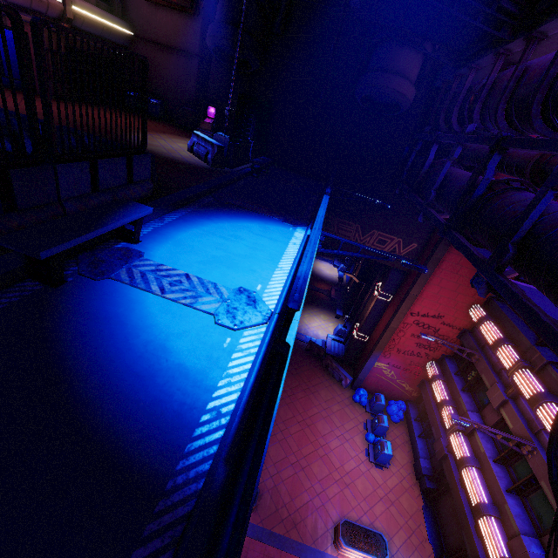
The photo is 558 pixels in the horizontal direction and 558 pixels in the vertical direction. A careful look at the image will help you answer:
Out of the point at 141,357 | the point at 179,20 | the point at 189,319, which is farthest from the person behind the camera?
the point at 179,20

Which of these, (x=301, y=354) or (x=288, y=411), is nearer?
(x=288, y=411)

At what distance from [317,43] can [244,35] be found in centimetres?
412

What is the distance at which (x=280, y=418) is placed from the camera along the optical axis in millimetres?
17047

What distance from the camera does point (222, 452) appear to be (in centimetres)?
245

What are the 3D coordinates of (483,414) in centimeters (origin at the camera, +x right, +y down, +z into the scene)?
(1008, 669, 1376)

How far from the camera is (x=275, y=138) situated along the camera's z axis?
52.5ft

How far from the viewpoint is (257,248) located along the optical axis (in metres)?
6.41

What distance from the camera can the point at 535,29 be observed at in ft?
20.0

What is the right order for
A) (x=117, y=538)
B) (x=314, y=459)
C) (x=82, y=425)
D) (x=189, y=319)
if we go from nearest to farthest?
(x=117, y=538) → (x=82, y=425) → (x=189, y=319) → (x=314, y=459)

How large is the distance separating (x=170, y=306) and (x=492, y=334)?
51.2 ft

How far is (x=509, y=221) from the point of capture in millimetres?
5406

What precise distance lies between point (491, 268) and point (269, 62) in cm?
1539

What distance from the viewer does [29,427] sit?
235cm

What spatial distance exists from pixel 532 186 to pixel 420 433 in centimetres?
1659

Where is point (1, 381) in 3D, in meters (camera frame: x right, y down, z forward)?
(-2.58, 0.95, 2.59)

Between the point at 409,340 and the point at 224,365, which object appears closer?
the point at 224,365

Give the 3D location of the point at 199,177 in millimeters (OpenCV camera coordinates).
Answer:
(-2752, -3504, 9625)

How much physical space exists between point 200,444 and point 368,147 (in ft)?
54.0

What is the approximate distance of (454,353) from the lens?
1747 cm

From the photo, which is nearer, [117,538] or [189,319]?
[117,538]

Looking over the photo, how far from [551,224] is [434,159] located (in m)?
12.4

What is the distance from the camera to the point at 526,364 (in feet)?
37.4
